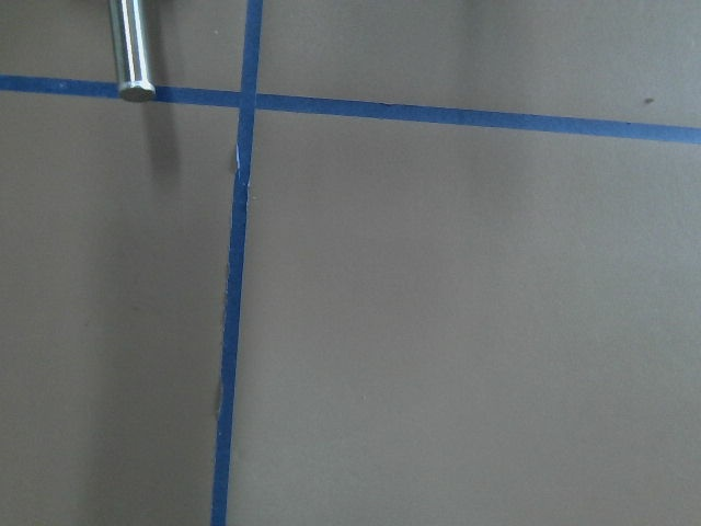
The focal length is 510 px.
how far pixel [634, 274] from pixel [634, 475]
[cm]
13.4

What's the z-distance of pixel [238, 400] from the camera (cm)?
32.9

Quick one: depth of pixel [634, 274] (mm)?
334

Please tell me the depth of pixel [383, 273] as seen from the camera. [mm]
329

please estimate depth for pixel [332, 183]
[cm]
32.7

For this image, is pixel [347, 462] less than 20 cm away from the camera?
No.

